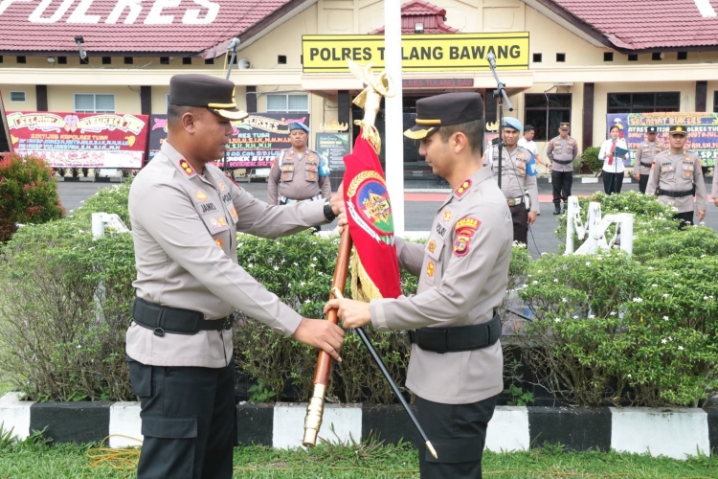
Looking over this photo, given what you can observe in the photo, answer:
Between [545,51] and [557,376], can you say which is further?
[545,51]

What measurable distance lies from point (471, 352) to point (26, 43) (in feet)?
86.9

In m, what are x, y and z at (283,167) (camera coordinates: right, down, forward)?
(-1.03, -0.99, 10.52)

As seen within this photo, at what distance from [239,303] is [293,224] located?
82 centimetres

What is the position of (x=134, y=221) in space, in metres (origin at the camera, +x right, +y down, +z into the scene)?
(-0.84, -0.07, 2.88)

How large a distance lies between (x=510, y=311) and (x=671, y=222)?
10.6ft

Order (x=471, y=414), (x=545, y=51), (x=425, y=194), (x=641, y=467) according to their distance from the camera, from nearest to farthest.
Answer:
(x=471, y=414), (x=641, y=467), (x=425, y=194), (x=545, y=51)

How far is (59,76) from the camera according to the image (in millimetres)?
25422

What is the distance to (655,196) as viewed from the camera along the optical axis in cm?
962

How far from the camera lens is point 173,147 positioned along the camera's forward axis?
9.68 feet

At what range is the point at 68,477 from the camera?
364 cm

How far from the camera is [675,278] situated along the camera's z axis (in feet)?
12.7

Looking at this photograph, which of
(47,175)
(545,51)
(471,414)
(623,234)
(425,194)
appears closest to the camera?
(471,414)

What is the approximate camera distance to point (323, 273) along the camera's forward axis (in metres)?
4.13

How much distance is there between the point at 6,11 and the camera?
89.0 feet

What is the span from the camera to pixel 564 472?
3727 mm

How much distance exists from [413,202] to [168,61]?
12131 millimetres

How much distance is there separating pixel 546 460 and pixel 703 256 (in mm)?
1450

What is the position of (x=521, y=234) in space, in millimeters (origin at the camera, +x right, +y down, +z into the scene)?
(1898, -62, 9016)

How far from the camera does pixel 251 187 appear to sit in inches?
856

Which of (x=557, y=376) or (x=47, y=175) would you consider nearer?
(x=557, y=376)

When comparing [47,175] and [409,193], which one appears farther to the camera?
[409,193]

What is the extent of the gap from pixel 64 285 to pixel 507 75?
60.3ft
